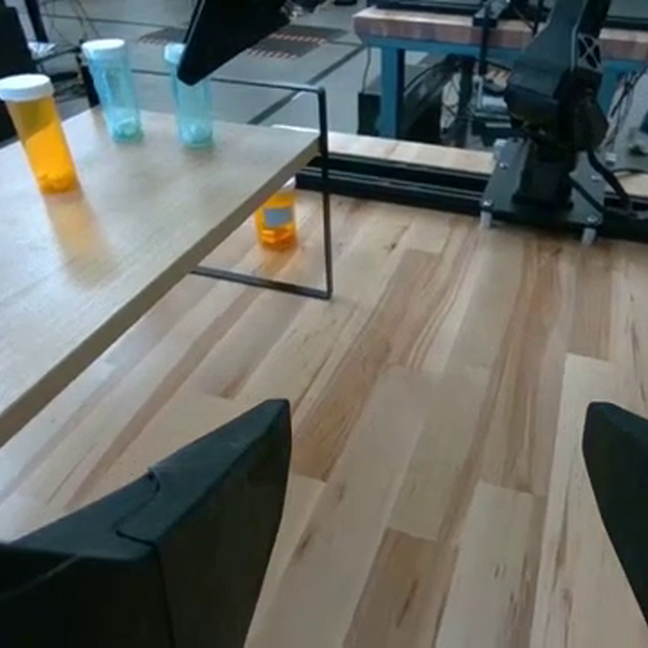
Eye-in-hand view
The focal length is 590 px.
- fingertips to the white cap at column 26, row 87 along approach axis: 0.238 metres.
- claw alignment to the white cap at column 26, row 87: 0.210 metres to the left, then 0.072 metres up.
